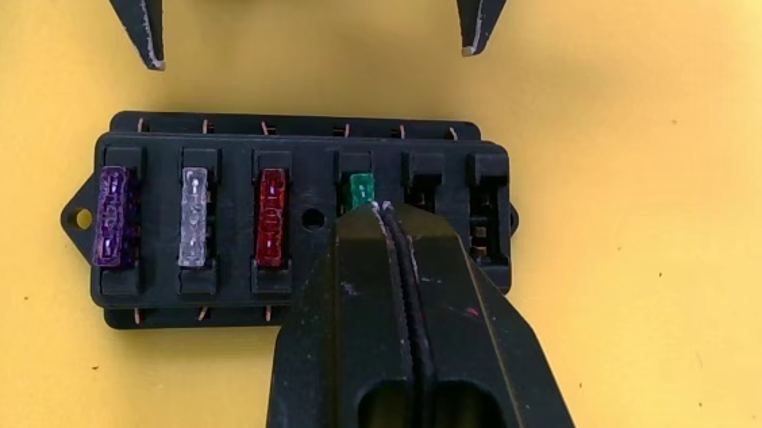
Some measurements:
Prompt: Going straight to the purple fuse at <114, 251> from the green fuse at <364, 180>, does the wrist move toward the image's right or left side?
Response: left

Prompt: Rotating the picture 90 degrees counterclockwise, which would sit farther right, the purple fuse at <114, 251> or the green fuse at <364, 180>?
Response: the purple fuse

